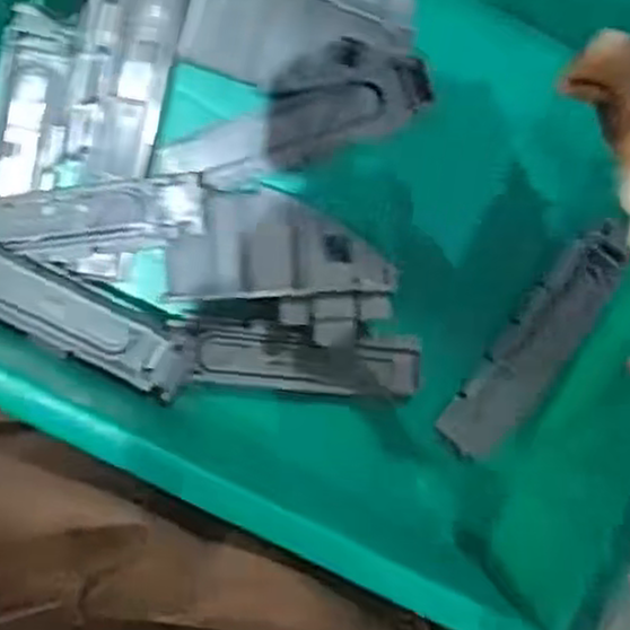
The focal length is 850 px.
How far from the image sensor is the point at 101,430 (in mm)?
316

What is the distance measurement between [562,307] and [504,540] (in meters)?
0.11

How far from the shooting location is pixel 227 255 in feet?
1.18

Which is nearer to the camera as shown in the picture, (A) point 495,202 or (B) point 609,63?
(B) point 609,63

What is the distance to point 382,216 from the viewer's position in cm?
40.0

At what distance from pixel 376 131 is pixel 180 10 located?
10.1cm

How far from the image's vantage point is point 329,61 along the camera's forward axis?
0.37 meters

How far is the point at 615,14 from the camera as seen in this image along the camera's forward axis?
0.34 m

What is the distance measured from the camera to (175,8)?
0.34 m

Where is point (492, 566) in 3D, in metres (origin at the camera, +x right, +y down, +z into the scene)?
(0.082, 0.115, 0.415)

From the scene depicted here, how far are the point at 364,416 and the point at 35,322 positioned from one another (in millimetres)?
159

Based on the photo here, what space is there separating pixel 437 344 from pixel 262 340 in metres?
0.09

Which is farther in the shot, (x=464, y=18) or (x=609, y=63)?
(x=464, y=18)

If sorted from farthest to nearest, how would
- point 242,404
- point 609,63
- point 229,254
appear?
point 242,404, point 229,254, point 609,63

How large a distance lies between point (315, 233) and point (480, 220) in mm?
90

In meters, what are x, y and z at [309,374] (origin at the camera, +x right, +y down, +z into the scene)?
(-0.003, 0.026, 0.398)

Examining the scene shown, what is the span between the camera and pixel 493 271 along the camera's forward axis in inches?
16.16

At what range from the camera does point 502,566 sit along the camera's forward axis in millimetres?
414

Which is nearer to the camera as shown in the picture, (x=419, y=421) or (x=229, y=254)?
(x=229, y=254)

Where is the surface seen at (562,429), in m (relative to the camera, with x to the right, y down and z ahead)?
(0.115, 0.052, 0.412)

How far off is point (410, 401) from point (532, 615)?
103 mm

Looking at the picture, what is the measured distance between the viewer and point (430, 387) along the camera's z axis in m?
0.41

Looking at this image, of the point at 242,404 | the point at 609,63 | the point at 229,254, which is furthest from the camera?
the point at 242,404
